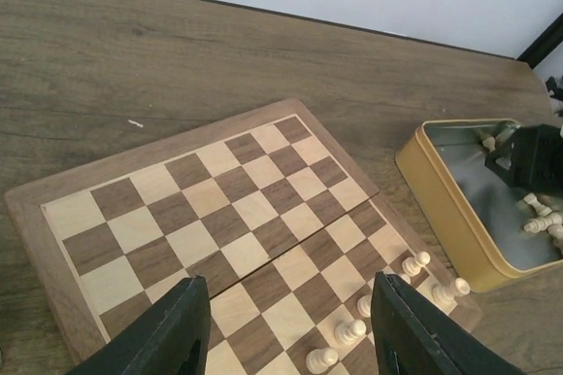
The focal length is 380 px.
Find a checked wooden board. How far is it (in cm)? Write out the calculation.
Location: (251, 202)
Edge pixels: (58, 322), (395, 212)
Apparent span = sqrt((395 - 58)**2 + (322 - 212)**2) = 354 px
Real span ~ 28.8 cm
Depth = focal length * real span / apparent span = 380 * 28.8 / 354 = 30.9 cm
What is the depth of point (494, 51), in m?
0.786
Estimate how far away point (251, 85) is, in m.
0.458
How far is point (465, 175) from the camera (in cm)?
48.4
